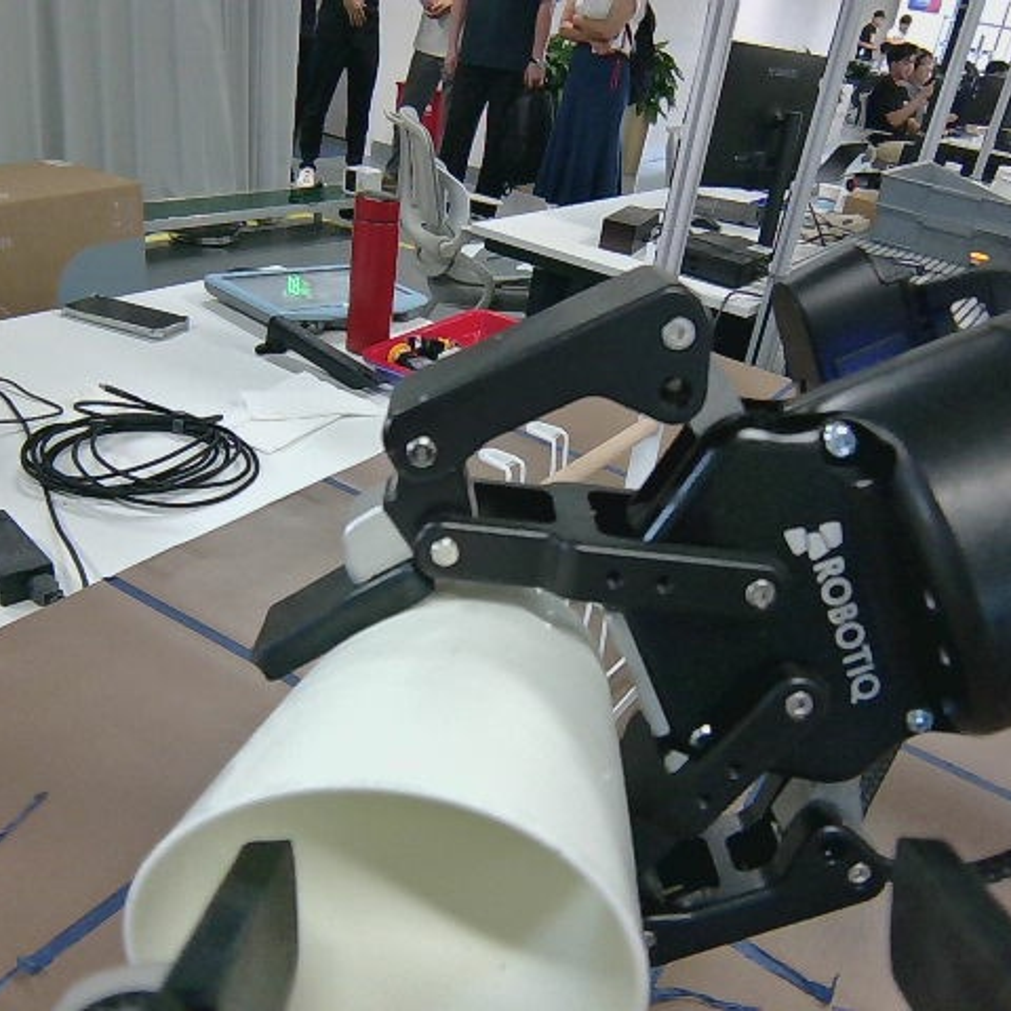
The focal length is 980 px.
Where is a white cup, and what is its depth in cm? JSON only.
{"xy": [434, 769], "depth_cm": 12.9}
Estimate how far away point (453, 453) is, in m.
0.17
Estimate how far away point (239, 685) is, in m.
0.65
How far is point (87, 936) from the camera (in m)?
0.48
